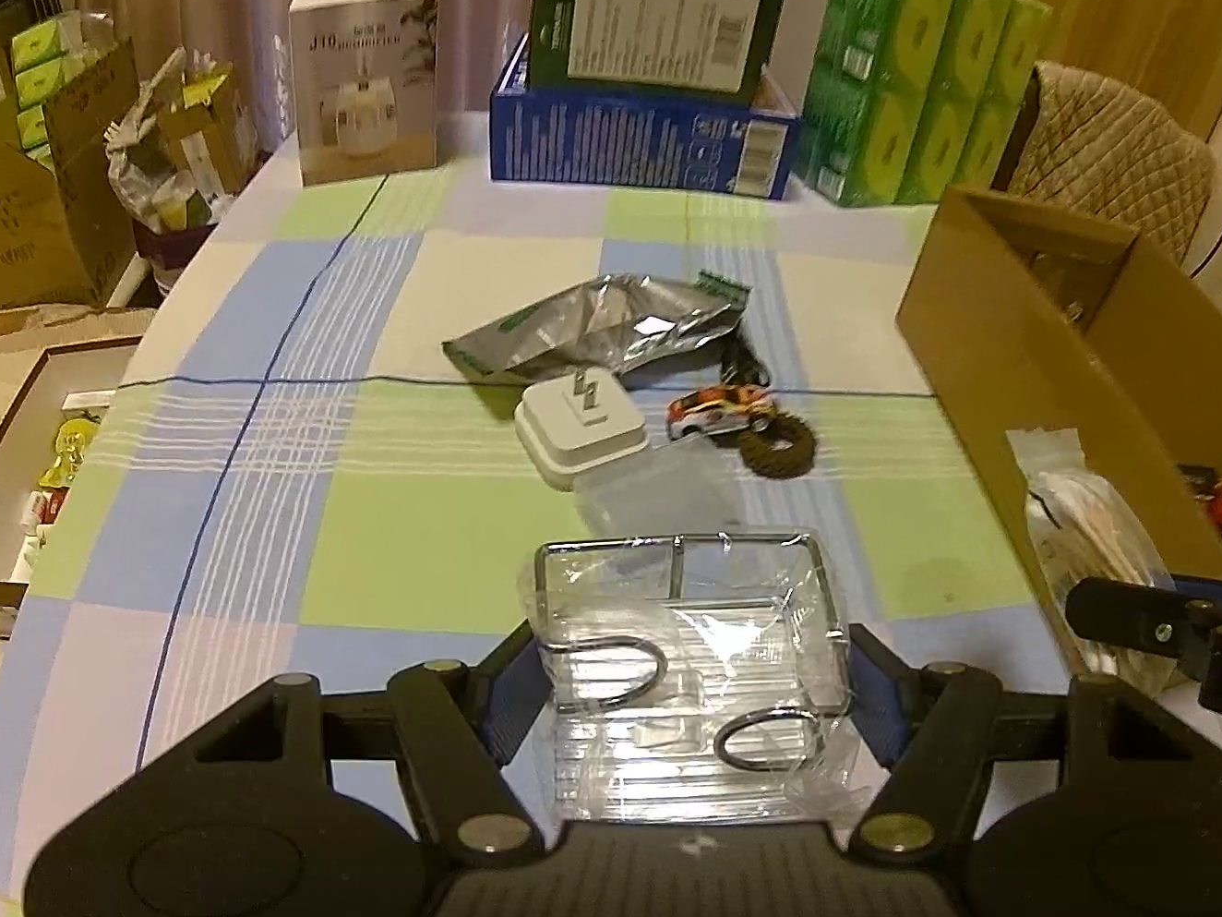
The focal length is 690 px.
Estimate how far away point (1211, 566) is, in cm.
23.7
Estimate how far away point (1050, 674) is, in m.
0.334
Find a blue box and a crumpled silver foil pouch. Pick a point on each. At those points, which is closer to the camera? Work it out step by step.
Blue box: at (642, 138), depth ~ 56.7 cm
Crumpled silver foil pouch: at (605, 328), depth ~ 41.6 cm
Compare the depths: 41.6 < 56.7
Closer: crumpled silver foil pouch
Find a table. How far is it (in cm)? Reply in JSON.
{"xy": [365, 531], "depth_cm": 32.8}
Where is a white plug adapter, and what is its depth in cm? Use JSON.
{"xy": [582, 429], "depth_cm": 36.5}
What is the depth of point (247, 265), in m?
0.450
